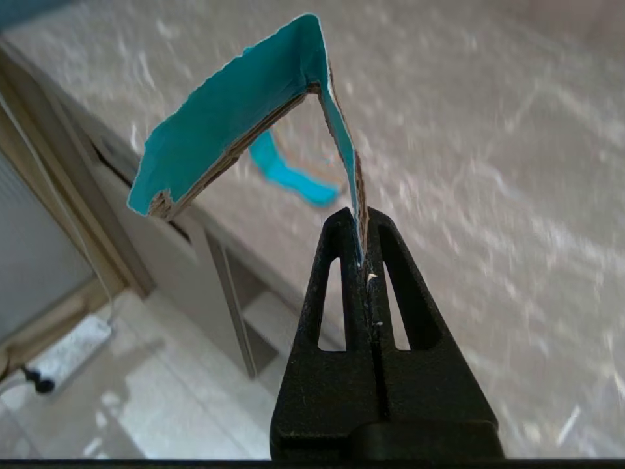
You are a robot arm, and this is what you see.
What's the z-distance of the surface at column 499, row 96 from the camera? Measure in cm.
47.0

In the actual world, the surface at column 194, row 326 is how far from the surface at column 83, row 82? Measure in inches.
34.0

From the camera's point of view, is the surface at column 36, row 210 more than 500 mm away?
yes

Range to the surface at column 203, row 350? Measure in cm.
116.0

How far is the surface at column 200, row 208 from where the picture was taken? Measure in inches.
14.4

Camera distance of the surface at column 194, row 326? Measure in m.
1.198

